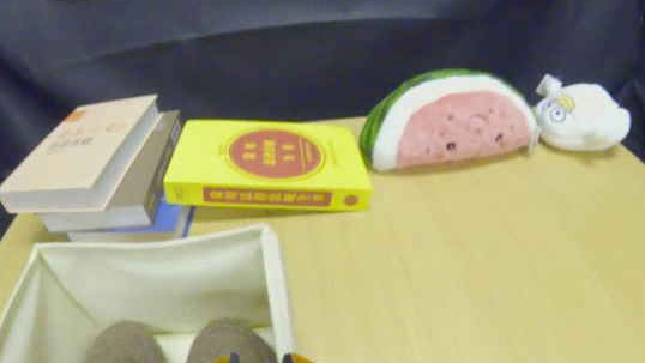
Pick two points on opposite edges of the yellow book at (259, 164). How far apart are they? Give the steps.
True span ≈ 25.9 cm
Edges: (170, 160), (365, 169)
Span in the image = sqrt((365 - 170)^2 + (169 - 160)^2) = 195 px
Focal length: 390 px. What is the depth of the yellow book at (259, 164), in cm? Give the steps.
Distance from the camera = focal length * true span / span in the image = 390 * 25.9 / 195 = 51.8 cm
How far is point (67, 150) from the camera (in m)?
0.485
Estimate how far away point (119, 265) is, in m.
0.265
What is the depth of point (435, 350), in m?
0.303
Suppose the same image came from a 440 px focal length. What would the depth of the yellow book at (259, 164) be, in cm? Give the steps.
Distance from the camera = focal length * true span / span in the image = 440 * 25.9 / 195 = 58.4 cm
